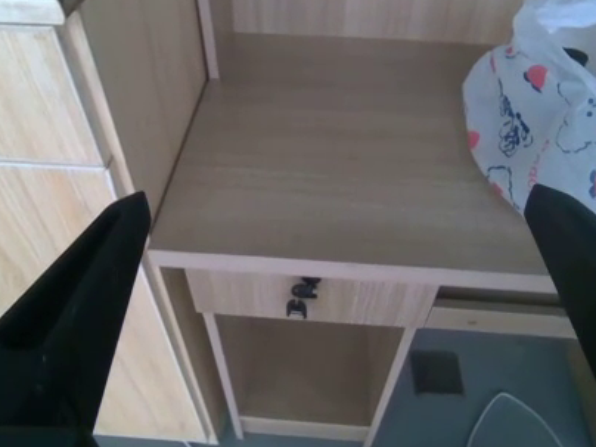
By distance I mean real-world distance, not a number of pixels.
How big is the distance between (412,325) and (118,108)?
39.7 cm

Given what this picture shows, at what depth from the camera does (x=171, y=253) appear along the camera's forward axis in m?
0.48

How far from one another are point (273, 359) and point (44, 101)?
0.69 meters

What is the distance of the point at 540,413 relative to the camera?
3.255ft

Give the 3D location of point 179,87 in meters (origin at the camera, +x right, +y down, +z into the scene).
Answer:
(-0.134, -0.153, 0.546)

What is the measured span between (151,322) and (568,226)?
1.754 ft

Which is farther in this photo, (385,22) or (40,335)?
(385,22)

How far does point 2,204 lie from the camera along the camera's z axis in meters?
0.44

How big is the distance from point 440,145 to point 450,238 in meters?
0.14

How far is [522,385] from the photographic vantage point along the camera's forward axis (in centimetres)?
102.3

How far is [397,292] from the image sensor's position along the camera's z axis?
52.0cm

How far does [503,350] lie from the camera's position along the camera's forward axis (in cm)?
106.4

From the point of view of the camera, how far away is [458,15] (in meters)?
0.69

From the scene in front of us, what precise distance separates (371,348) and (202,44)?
2.028 feet

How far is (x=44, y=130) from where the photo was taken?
378mm

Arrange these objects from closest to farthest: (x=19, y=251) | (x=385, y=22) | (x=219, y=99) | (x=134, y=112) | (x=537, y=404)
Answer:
(x=134, y=112) < (x=19, y=251) < (x=219, y=99) < (x=385, y=22) < (x=537, y=404)

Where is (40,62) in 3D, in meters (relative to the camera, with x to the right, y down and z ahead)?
(-0.180, -0.113, 0.336)

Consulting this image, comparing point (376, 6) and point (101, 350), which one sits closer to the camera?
point (101, 350)

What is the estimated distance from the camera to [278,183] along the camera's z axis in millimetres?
538

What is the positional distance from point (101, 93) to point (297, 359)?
69.4 centimetres

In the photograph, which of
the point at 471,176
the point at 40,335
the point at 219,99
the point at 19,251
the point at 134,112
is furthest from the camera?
the point at 219,99

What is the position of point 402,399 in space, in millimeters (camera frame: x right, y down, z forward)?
(214, 362, 1000)

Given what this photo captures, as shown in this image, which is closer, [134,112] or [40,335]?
[40,335]
